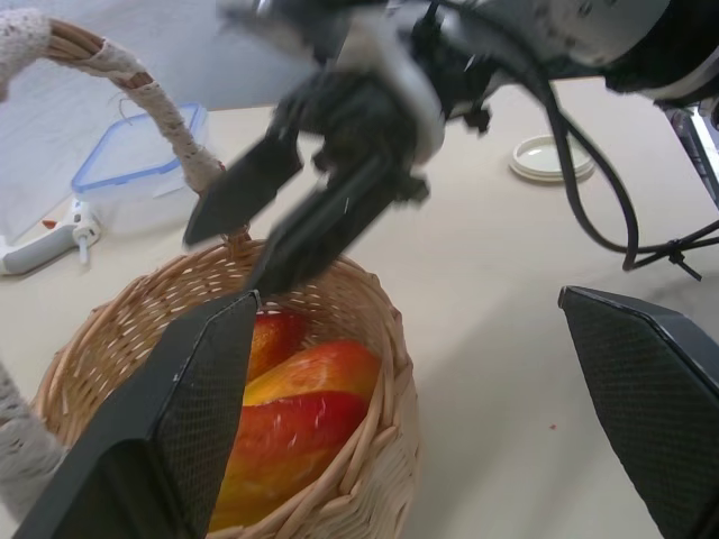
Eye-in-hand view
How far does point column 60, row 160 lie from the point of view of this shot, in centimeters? about 60.9 cm
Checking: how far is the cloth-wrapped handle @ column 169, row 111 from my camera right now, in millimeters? about 184 mm
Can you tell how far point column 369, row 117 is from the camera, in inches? about 6.7 in
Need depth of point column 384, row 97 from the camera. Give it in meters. about 0.172 m
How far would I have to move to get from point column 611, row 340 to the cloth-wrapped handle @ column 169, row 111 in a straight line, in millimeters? about 182 mm
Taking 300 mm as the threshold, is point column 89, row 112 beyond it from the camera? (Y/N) Y
